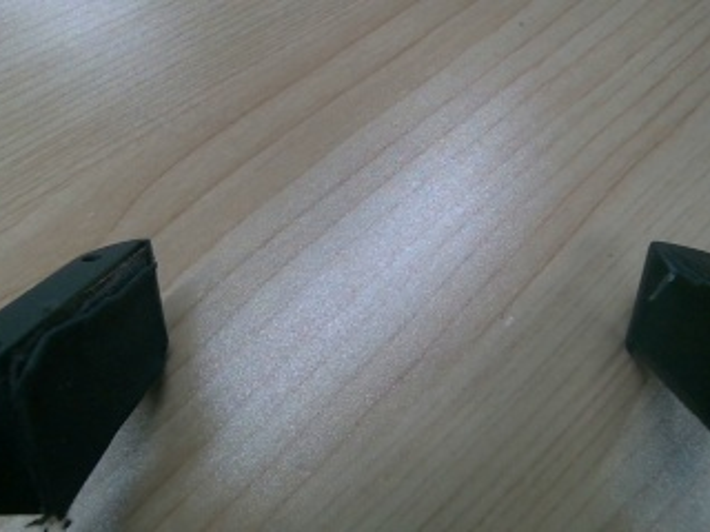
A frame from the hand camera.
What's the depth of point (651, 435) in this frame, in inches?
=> Maybe 3.6 in.
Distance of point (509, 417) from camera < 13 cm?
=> yes
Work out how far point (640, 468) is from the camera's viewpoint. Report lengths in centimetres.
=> 8.9 cm from the camera.
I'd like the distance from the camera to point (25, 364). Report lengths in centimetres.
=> Looks like 5.5 cm.
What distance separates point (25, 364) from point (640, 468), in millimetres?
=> approx 101 mm
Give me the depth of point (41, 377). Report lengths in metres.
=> Maybe 0.056 m.
